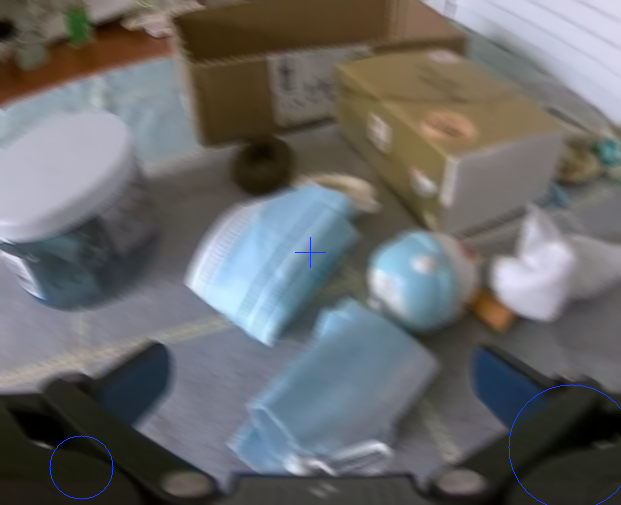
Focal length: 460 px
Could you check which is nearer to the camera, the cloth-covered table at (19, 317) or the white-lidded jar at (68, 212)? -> the white-lidded jar
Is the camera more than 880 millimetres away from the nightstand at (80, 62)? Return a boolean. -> false
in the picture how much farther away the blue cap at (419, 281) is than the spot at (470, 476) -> 129 millimetres
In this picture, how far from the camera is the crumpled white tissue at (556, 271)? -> 186 millimetres
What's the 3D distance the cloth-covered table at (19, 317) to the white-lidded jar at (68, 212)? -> 89 millimetres
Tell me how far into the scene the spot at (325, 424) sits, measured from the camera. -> 157 millimetres
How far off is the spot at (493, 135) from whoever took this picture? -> 230 millimetres
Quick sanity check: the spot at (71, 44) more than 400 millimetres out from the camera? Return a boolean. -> true
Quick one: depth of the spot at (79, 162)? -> 211 millimetres
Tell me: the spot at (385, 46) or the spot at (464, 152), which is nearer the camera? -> the spot at (464, 152)
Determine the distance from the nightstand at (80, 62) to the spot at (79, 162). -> 548 millimetres
